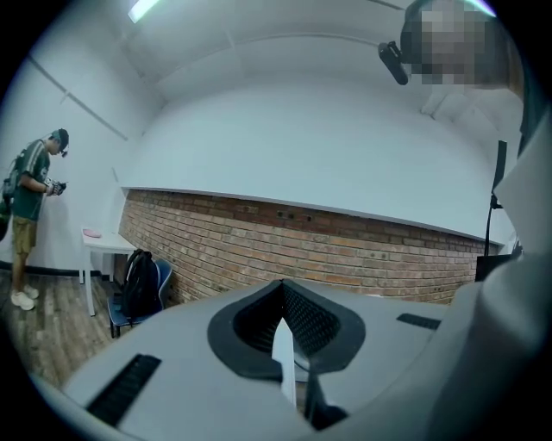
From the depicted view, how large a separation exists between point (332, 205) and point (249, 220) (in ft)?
1.817

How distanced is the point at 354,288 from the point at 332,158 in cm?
85.2

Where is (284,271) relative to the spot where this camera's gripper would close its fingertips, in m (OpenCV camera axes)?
(0.035, 0.284, 0.682)

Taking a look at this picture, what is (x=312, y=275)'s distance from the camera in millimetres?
763

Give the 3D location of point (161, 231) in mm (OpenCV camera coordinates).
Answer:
(-1123, 121, 1019)

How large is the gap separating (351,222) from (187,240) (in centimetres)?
125.5

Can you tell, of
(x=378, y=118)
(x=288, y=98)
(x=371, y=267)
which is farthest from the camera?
(x=288, y=98)

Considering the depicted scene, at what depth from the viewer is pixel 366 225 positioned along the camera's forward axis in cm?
78.3

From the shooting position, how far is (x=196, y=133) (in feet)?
3.400

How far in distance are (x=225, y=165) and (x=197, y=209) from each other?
17.79 inches

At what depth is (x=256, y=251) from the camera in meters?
0.846

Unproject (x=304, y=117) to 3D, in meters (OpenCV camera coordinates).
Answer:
(0.211, -0.805, 0.869)

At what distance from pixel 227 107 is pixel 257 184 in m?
1.050

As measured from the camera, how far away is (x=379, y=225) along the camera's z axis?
76.7cm

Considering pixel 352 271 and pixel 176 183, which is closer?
pixel 352 271

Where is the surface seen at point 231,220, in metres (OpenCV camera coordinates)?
(-0.337, 0.009, 0.927)

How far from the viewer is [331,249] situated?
784 mm

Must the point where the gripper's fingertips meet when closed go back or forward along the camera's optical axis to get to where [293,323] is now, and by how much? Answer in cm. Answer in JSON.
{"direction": "back", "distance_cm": 2.5}

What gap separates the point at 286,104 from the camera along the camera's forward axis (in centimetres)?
93.1

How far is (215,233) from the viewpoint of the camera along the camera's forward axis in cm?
92.3

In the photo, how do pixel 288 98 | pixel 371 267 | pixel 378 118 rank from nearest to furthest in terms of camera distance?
1. pixel 371 267
2. pixel 378 118
3. pixel 288 98

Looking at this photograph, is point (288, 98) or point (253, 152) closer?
point (253, 152)

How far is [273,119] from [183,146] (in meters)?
0.912

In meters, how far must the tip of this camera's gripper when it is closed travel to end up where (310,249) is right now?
0.736

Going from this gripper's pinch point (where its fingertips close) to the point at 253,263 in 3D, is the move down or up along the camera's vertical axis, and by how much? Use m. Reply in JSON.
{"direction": "down", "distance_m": 0.248}

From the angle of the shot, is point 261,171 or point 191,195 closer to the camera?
point 261,171

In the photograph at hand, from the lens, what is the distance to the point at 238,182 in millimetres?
826
